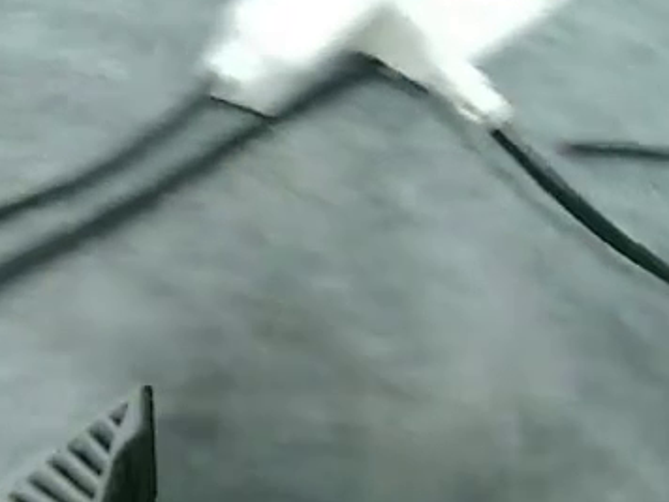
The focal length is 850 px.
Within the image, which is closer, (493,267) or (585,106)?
(493,267)

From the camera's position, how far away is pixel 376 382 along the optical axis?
0.610ft

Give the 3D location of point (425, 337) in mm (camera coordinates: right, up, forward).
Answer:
(21, -20, 197)

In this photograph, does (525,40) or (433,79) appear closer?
(433,79)

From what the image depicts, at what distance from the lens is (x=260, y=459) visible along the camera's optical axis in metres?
0.167

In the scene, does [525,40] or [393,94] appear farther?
[525,40]

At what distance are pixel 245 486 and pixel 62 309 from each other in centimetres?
5.0

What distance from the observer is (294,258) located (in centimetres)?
19.2

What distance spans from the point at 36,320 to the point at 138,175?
4.1 cm

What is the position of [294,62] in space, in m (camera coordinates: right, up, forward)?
(-0.009, 0.041, 0.186)

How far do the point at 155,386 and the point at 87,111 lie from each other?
66 millimetres

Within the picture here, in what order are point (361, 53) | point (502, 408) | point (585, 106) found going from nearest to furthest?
point (502, 408) → point (361, 53) → point (585, 106)

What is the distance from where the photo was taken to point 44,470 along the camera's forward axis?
3.84 inches

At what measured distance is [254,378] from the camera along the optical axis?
174 mm

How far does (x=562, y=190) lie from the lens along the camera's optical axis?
0.215 m

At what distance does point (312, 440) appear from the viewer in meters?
0.174

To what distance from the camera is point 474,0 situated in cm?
22.7

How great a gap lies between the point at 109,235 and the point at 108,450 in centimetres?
7.7

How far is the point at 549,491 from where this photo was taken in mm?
191

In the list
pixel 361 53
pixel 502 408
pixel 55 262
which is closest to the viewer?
pixel 55 262

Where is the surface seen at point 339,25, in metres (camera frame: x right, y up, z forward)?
(0.001, 0.050, 0.190)

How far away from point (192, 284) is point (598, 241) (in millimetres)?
115

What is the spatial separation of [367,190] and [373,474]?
7.0 centimetres
